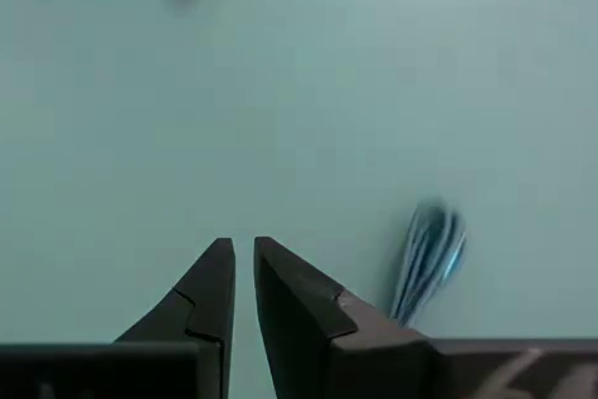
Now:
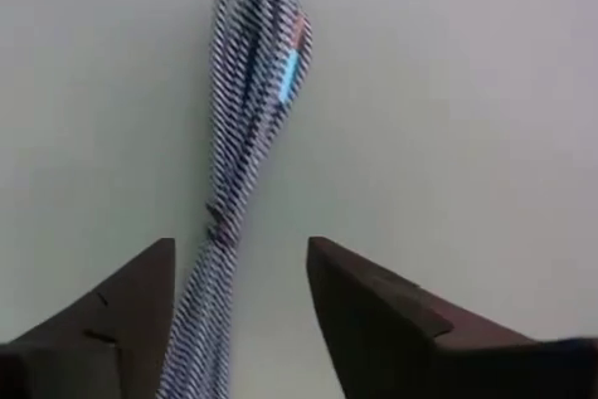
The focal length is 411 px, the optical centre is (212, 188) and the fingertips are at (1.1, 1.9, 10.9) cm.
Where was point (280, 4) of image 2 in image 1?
[455, 226]
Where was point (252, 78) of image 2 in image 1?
[428, 260]
